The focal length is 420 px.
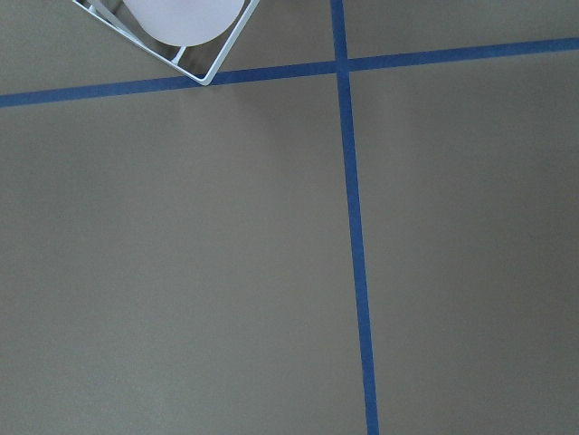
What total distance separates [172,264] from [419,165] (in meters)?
0.218

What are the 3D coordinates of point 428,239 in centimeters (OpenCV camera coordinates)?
(11.3, 1.6, 34.5)

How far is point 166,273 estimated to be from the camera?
1.150 ft

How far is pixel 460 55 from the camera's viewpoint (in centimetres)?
33.5

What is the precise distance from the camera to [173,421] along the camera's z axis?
0.358m

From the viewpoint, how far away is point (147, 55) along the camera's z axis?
1.116 ft

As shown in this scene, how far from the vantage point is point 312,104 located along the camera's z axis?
34.0 cm

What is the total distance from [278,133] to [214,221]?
0.089 metres

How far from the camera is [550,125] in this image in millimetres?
337

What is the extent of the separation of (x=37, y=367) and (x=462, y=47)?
441 mm

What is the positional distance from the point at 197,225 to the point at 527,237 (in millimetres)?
270

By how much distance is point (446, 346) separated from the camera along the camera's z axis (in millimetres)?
350

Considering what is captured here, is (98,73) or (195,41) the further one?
(98,73)

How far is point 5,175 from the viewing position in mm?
348

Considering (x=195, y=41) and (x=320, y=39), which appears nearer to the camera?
(x=195, y=41)

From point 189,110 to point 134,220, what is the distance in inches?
4.00

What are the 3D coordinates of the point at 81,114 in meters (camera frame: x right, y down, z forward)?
(-0.170, -0.086, 0.344)

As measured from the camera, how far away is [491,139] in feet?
1.110

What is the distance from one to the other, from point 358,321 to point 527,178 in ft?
0.590

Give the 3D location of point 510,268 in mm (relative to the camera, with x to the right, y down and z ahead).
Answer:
(181, 40, 345)

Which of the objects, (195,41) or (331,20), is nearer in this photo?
(195,41)
